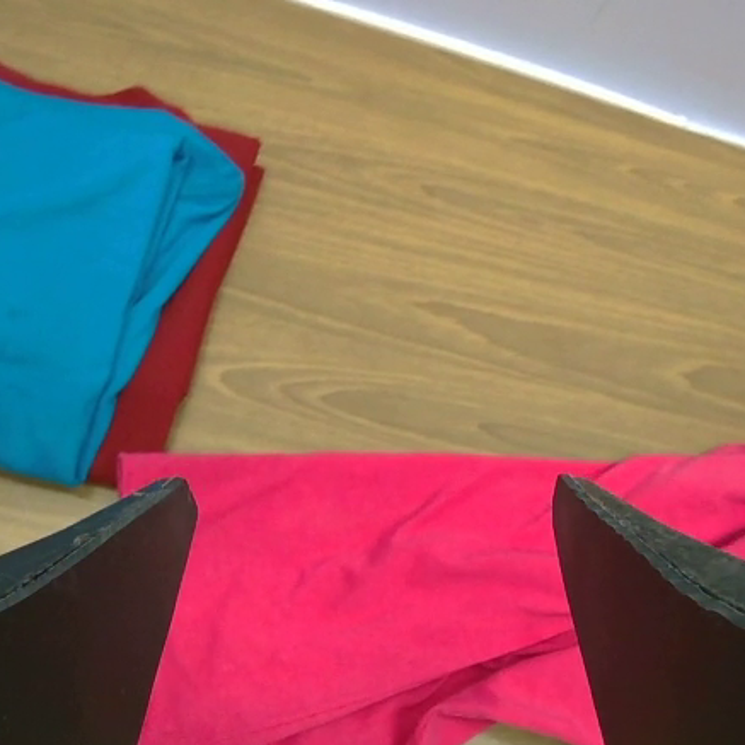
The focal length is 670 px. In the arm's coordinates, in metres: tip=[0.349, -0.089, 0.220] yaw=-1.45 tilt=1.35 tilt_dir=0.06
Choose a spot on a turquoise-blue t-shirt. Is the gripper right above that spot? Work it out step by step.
Turquoise-blue t-shirt: pixel (28, 229)
Where the gripper would land: (286, 626)
Gap right in the image ~ -0.146 m
Gap up in the image ~ 0.183 m
Image right, in the arm's axes = (cos(yaw), sin(yaw)) = (cos(-1.45), sin(-1.45)) = (0.121, -0.993)
Image up, in the arm's axes = (-sin(yaw), cos(yaw)) = (0.993, 0.121)
Move = gap right * image right + gap up * image up = -0.146 * (0.121, -0.993) + 0.183 * (0.993, 0.121) = (0.164, 0.167) m
Target = tip + move = (0.349, -0.089) + (0.164, 0.167) = (0.513, 0.078) m
Distance to move = sqrt(0.164**2 + 0.167**2) = 0.234 m
Lined up (within 0.02 m)? 0.234 >= 0.02, so no
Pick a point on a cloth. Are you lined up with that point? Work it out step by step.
Cloth: pixel (372, 612)
Where the gripper would land: (286, 626)
Gap right in the image ~ 0.043 m
Gap up in the image ~ 0.008 m
Image right, in the arm's axes = (cos(yaw), sin(yaw)) = (cos(-1.45), sin(-1.45)) = (0.121, -0.993)
Image up, in the arm's axes = (-sin(yaw), cos(yaw)) = (0.993, 0.121)
Move = gap right * image right + gap up * image up = 0.043 * (0.121, -0.993) + 0.008 * (0.993, 0.121) = (0.013, -0.042) m
Target = tip + move = (0.349, -0.089) + (0.013, -0.042) = (0.362, -0.131) m
Distance to move = sqrt(0.013**2 + (-0.042)**2) = 0.044 m
Lined up (within 0.02 m)? 0.044 >= 0.02, so no
